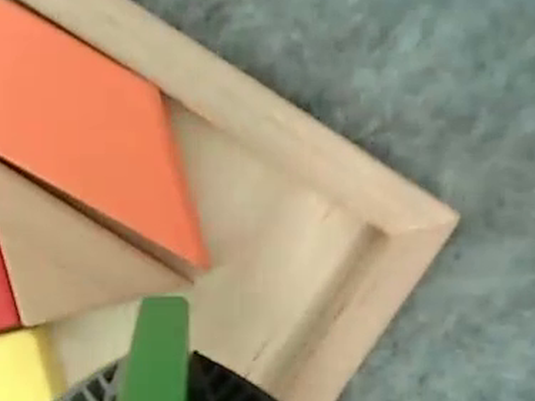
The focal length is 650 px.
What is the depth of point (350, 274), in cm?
11.9
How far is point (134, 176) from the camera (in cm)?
11.9
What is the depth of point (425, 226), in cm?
11.3
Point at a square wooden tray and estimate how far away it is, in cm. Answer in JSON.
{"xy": [323, 239], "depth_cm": 12.0}
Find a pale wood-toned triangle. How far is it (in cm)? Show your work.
Pixel: (69, 264)
Opposite edges: (20, 313), (83, 214)
Size in pixels = sqrt((83 - 20)^2 + (313 - 214)^2) = 117 px
Physical size ≈ 2.3 cm
Depth = focal length * physical size / size in pixels = 650 * 2.3 / 117 = 12.8 cm
